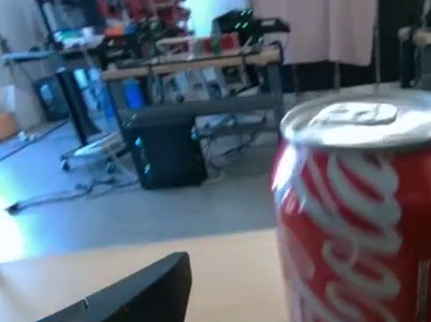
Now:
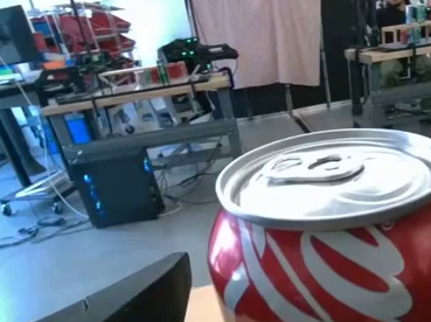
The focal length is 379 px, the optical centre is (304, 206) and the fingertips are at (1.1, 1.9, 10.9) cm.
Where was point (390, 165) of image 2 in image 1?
[415, 117]
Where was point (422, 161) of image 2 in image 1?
out of view
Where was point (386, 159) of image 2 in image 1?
[412, 113]
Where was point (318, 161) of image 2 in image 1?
[360, 112]
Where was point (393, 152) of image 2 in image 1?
[419, 108]
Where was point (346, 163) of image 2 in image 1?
[381, 114]
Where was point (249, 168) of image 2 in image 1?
[308, 113]
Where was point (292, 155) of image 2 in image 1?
[342, 106]
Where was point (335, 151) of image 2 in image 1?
[375, 105]
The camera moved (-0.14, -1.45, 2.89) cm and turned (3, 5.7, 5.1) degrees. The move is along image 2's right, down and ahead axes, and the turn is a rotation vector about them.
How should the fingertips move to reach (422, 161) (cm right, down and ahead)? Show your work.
Match in image 1: out of view, so can't triangulate
Depth by eye ~ 9.1 cm
Right of the camera = (x - centre x) * depth / focal length = (422 - 304) * 9.1 / 379 = 2.8 cm
Down from the camera = (y - centre y) * depth / focal length = (161 - 206) * 9.1 / 379 = -1.1 cm
From the fingertips = (right, down, depth) - fingertips = (2.8, -1.1, 9.1) - (1.1, 1.9, 10.9) = (1.7, -3.0, -1.8) cm
If I closed now, would that point be between the fingertips? no
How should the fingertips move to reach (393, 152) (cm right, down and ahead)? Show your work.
Match in image 1: (419, 108)
Lens distortion: small
Without the rotation = (419, 108) rotated by (-3, -5.7, -5.1) degrees = (370, 123)
Shift in y = 123 - 152 = -29 px
Pixels from centre = 123 - 206 = -83 px
Depth = (focal length * move down - pixels from centre * move ahead) / shift = (379 * (-1.45) - (-83) * 2.89) / (-29) = (-549.55 - (-239.87)) / (-29) = -309.68 / (-29) = 10.7 cm
Right of the camera = (x - centre x) * depth / focal length = (393 - 304) * 10.7 / 379 = 2.5 cm
Down from the camera = (y - centre y) * depth / focal length = (152 - 206) * 10.7 / 379 = -1.5 cm
From the fingertips = (right, down, depth) - fingertips = (2.5, -1.5, 10.7) - (1.1, 1.9, 10.9) = (1.4, -3.4, -0.2) cm
If I closed now, would that point be between the fingertips? no
